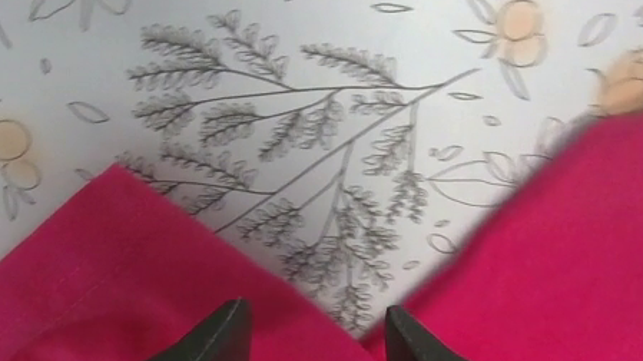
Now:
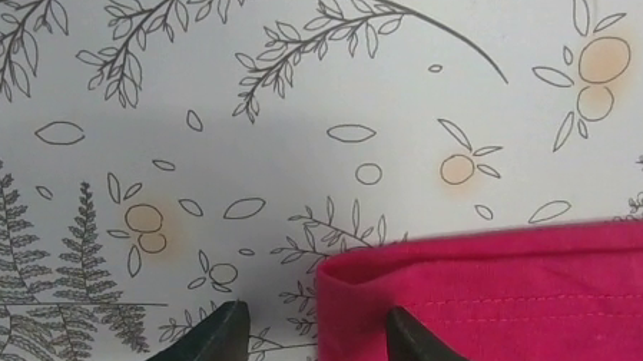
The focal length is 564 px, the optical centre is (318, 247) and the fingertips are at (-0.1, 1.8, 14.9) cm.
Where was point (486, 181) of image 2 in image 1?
out of view
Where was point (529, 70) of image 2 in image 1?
out of view
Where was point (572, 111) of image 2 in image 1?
[5, 185]
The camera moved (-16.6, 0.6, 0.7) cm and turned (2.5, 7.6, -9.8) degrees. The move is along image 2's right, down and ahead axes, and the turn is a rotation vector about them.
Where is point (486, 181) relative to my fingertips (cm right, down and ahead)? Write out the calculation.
Same point in image 1: out of view, so can't triangulate
Estimated depth ≈ 14.3 cm
Right of the camera = (x − centre x) × depth ÷ focal length = (486 − 318) × 14.3 ÷ 564 = 4.3 cm
Down from the camera = (y − centre y) × depth ÷ focal length = (181 − 247) × 14.3 ÷ 564 = -1.7 cm
Offset = (right, down, depth) − fingertips = (4.3, -1.7, 14.3) − (-0.1, 1.8, 14.9) = (4.4, -3.5, -0.6) cm
Is that point where the fingertips would close? no
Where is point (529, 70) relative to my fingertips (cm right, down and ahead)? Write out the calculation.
Same point in image 1: out of view, so can't triangulate
Estimated depth ≈ 13.2 cm
Right of the camera = (x − centre x) × depth ÷ focal length = (529 − 318) × 13.2 ÷ 564 = 4.9 cm
Down from the camera = (y − centre y) × depth ÷ focal length = (70 − 247) × 13.2 ÷ 564 = -4.1 cm
Offset = (right, down, depth) − fingertips = (4.9, -4.1, 13.2) − (-0.1, 1.8, 14.9) = (5.0, -5.9, -1.7) cm
Is that point where the fingertips would close? no
